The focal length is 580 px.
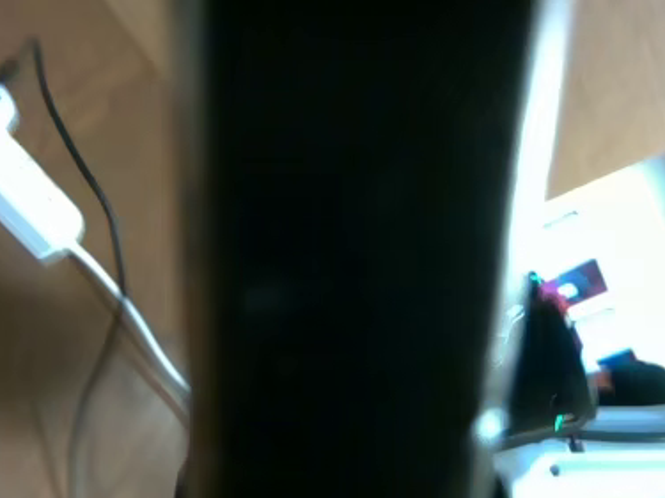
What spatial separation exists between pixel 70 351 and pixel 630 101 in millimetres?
747

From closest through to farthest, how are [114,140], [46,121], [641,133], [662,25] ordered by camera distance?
1. [46,121]
2. [114,140]
3. [662,25]
4. [641,133]

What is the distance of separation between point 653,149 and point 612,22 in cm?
19.1

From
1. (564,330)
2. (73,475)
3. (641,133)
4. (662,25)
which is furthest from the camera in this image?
(641,133)

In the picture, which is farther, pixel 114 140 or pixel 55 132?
pixel 114 140

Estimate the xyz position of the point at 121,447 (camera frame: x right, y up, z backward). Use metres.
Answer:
(-0.178, -0.167, -0.470)

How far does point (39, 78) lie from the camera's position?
0.583m

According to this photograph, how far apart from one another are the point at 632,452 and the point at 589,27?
1.980 ft

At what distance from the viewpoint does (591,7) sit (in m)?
0.732

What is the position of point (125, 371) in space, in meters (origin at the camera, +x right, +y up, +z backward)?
(-0.189, -0.111, -0.512)

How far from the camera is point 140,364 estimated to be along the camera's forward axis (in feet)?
1.750

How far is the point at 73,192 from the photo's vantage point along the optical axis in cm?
55.5

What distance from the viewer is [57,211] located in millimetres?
488

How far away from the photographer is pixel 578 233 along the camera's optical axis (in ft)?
10.445

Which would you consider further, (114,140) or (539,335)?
(114,140)

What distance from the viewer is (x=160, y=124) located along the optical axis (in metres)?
0.767

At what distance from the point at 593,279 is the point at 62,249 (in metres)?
2.733

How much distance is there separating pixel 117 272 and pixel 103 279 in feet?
0.106

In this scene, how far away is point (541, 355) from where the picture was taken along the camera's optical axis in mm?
231

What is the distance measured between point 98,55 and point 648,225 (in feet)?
11.788

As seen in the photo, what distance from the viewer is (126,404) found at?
49.5 centimetres

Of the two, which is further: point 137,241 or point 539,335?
point 137,241

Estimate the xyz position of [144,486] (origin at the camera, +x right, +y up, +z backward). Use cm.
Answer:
(-15.9, -20.1, -47.4)
